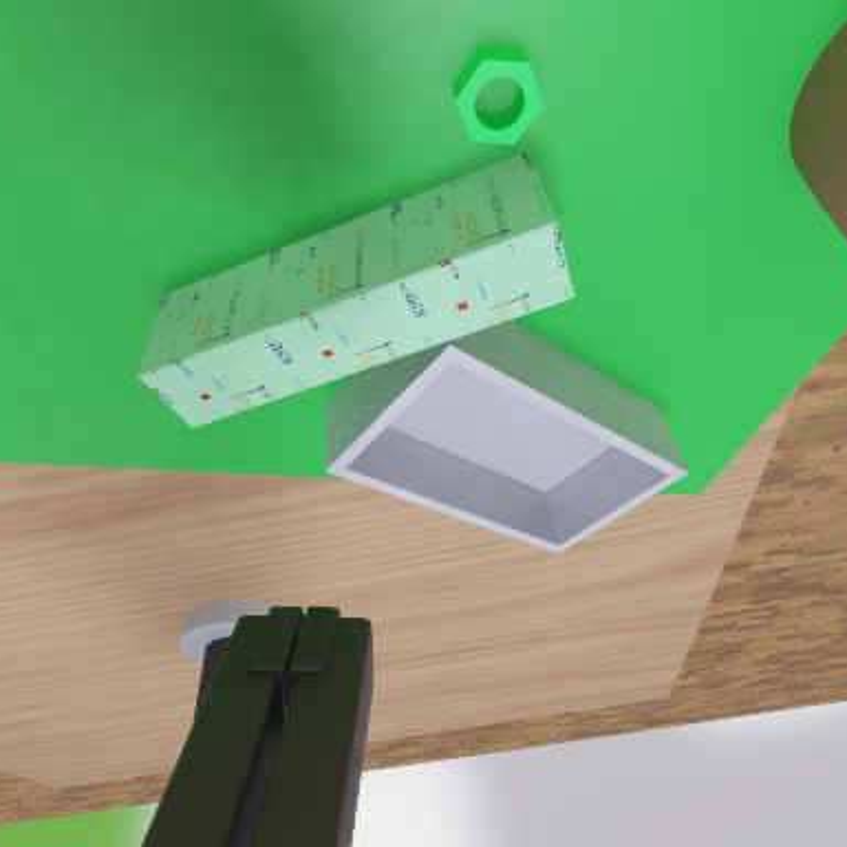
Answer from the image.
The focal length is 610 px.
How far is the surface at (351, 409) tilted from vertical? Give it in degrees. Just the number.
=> 0
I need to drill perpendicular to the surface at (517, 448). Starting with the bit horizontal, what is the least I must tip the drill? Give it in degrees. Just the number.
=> 90
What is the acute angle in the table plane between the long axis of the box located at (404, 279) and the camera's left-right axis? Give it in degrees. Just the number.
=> 21
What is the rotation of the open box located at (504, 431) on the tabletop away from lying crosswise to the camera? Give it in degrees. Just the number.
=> 37
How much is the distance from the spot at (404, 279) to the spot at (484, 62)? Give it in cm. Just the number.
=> 7.1
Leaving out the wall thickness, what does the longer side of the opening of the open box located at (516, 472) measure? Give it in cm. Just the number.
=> 14.8
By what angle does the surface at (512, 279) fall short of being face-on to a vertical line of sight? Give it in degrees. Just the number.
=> 0
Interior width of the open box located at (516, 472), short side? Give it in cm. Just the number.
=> 8.1
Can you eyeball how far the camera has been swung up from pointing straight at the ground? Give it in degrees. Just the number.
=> 49
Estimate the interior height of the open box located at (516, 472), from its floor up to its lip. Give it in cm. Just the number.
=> 3.9
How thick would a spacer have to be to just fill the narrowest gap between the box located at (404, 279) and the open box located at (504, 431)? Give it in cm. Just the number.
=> 0.6
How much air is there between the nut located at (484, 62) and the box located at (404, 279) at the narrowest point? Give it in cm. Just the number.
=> 1.1
